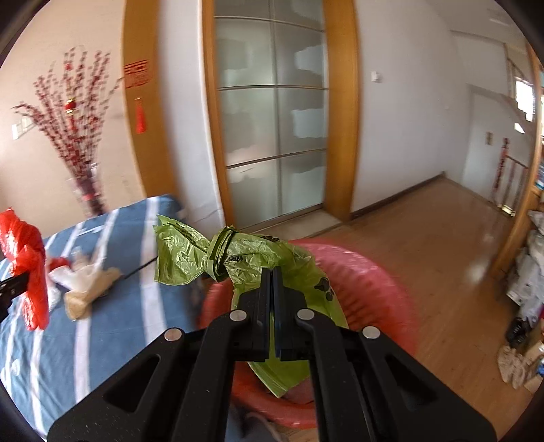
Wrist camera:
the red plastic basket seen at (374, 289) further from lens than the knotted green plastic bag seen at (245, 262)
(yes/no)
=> Yes.
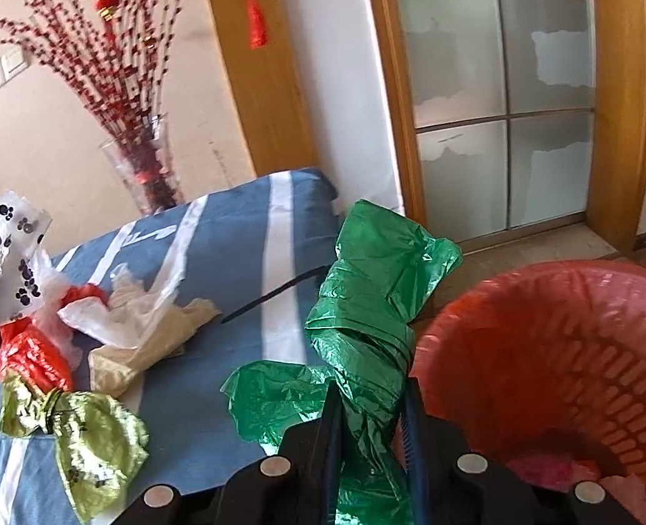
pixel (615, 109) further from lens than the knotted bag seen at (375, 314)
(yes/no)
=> Yes.
